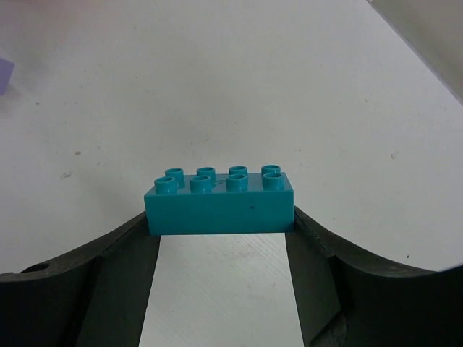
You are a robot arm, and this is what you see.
(1) Next, the distance between the teal lego brick at (206, 202) and the purple lego at (7, 66). I need it in m. Number only.
Solution: 0.254
(2) Next: overall length of the teal lego brick. I need it in m. Number only.
Solution: 0.063
(3) Depth estimate for the purple lego, please. I need it in m. Number only.
Solution: 0.251
